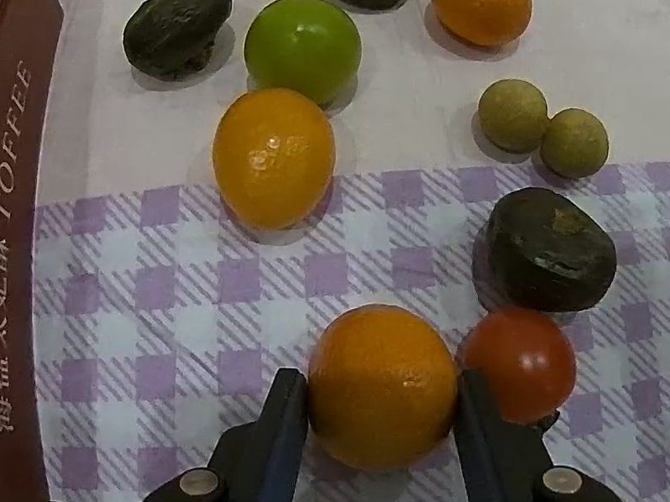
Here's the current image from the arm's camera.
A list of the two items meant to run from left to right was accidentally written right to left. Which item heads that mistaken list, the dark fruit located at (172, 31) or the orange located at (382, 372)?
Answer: The orange.
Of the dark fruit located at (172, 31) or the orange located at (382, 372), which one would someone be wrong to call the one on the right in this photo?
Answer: The dark fruit.
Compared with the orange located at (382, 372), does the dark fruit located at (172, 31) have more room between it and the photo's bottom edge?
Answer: Yes.
